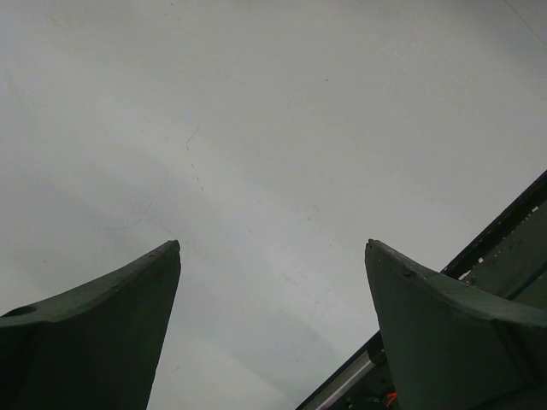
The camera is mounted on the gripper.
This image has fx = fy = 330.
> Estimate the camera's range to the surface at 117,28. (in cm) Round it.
34 centimetres.
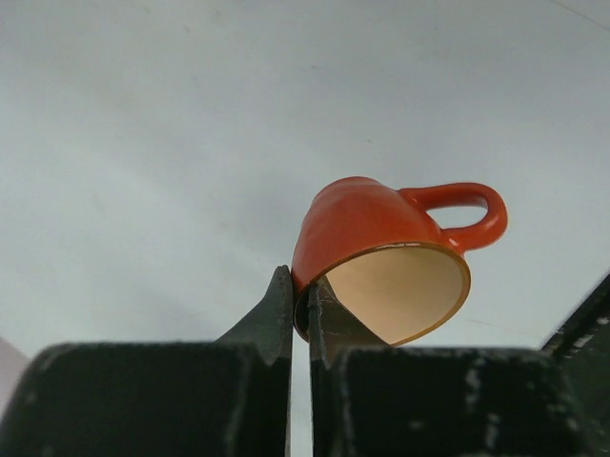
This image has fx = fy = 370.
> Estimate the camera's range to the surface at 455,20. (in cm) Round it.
31 centimetres.
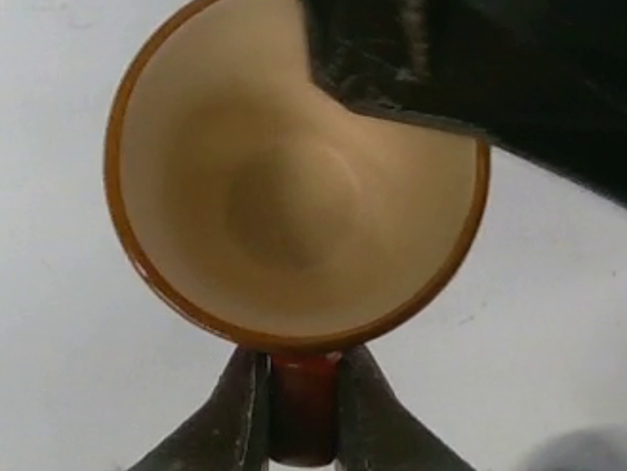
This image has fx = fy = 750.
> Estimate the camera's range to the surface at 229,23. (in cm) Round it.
13 centimetres.
